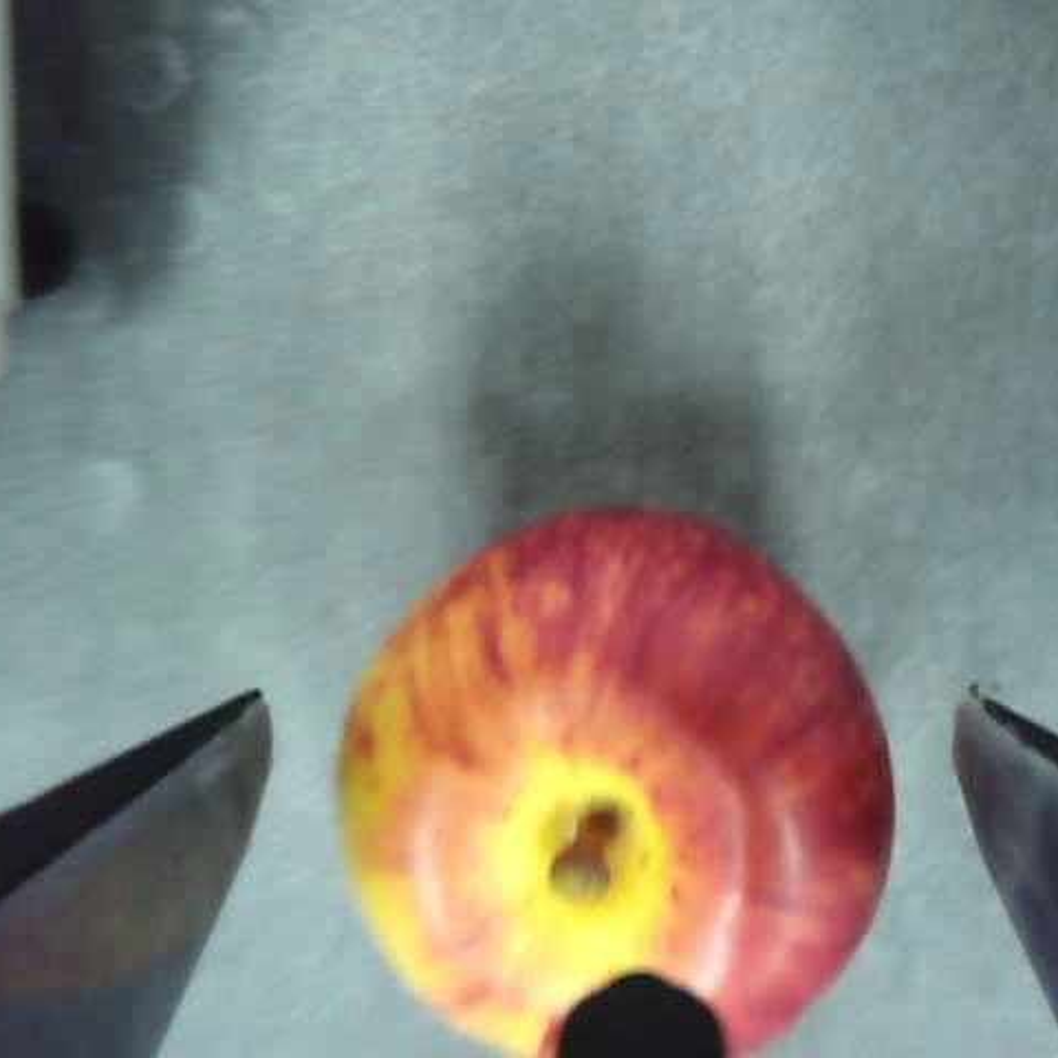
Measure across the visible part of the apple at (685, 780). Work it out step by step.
Physical size ≈ 6.9 cm
Edges: (338, 788), (891, 776)
Apparent size = √((891 − 338)² + (788 − 776)²) = 553 px
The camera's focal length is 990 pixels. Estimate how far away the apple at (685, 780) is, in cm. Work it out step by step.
Distance from the camera = focal length × physical size / apparent size = 990 × 6.9 / 553 = 12.4 cm
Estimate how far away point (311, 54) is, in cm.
18.9
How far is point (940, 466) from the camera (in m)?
0.173
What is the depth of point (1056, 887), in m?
0.109
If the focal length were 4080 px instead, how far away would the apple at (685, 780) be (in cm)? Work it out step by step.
Distance from the camera = focal length × physical size / apparent size = 4080 × 6.9 / 553 = 50.9 cm
